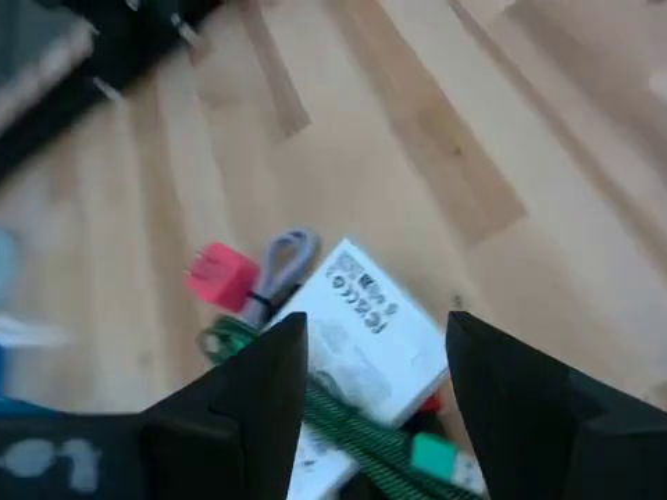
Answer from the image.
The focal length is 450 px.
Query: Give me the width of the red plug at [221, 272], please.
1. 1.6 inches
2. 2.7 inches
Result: 1
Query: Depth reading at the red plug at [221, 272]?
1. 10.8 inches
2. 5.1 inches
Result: 1
